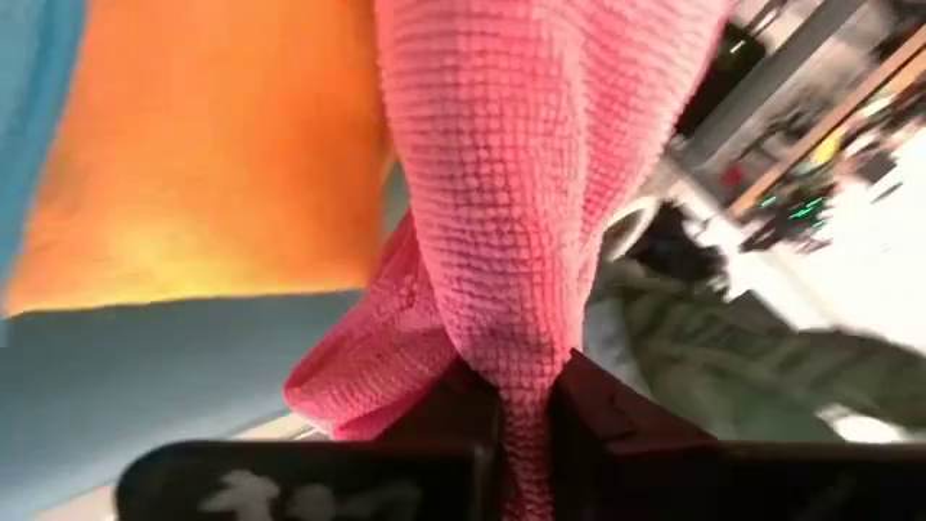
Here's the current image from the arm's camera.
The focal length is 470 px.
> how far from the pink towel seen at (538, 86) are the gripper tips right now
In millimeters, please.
58mm.
